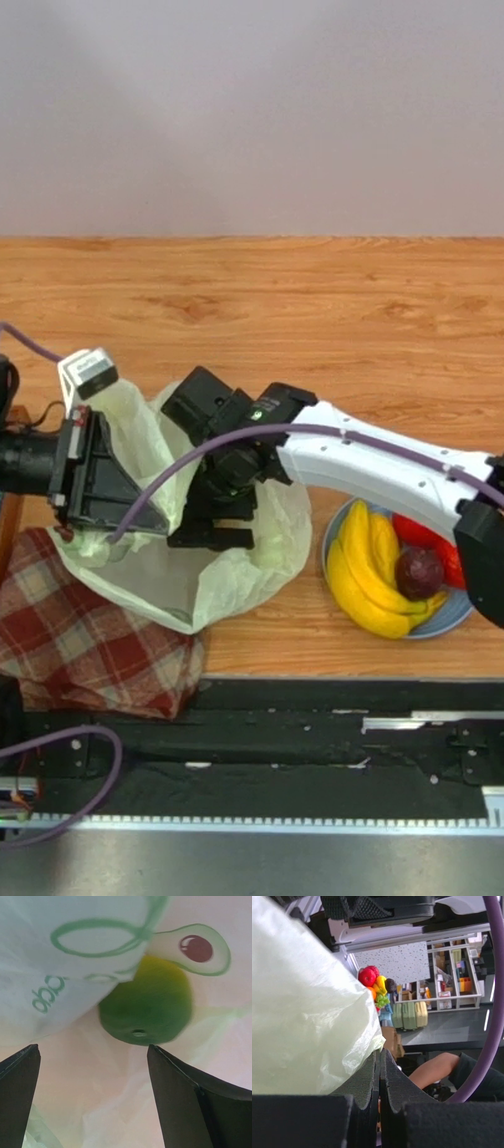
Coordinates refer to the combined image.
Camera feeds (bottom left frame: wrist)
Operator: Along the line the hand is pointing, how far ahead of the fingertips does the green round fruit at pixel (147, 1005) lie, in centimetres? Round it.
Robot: 4 centimetres.
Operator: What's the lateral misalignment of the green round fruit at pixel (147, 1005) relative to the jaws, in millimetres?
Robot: 38 millimetres to the right.
